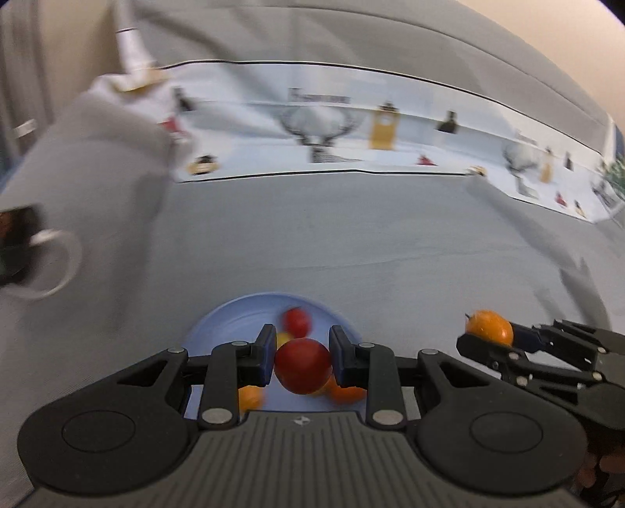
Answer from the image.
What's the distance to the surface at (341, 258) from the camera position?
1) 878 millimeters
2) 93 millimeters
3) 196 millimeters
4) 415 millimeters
4)

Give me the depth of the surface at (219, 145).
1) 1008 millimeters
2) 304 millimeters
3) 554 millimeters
3)

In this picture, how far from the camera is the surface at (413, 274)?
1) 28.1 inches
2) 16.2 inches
2)

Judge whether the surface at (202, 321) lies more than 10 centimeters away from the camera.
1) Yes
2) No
1)

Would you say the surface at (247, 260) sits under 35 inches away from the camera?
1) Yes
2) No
1)

